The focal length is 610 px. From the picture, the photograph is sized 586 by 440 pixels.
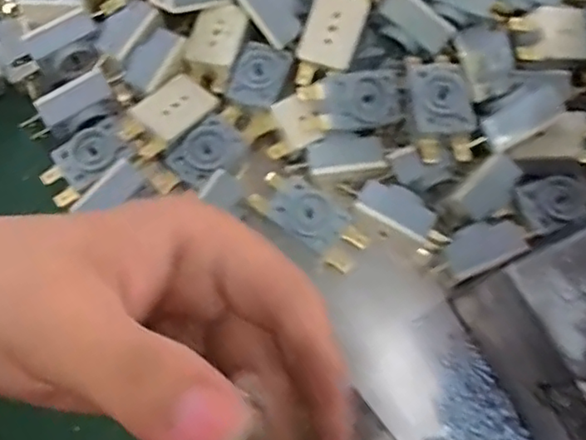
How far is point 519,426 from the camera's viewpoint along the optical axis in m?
0.28

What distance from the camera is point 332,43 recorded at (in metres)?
0.30

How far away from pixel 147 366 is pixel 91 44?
22.6cm

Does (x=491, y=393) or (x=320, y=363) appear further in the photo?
(x=491, y=393)

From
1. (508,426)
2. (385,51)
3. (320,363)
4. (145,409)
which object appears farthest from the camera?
(385,51)

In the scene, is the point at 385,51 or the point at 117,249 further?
the point at 385,51

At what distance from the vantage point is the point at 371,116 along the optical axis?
292mm

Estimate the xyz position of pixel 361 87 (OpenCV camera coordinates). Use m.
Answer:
(0.032, -0.063, 0.288)

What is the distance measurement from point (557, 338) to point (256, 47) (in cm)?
20.0

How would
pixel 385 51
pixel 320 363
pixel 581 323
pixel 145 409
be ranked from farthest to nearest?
pixel 385 51
pixel 581 323
pixel 320 363
pixel 145 409

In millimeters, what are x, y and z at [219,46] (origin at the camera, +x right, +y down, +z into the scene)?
(-39, -91, 315)

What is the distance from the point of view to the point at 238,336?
7.29 inches

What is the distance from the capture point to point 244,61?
1.034ft

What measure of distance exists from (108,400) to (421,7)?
0.799 feet

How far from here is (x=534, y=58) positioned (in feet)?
0.97

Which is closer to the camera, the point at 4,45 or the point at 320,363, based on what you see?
the point at 320,363

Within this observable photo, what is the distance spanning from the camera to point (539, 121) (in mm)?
286

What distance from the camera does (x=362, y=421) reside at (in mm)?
260

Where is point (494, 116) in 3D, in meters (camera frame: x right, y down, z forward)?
(0.095, -0.049, 0.289)

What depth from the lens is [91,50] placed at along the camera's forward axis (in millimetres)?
314

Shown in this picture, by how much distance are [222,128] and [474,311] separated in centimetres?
14.9

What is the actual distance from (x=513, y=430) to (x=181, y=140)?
0.674 feet

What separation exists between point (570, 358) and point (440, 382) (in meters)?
0.08
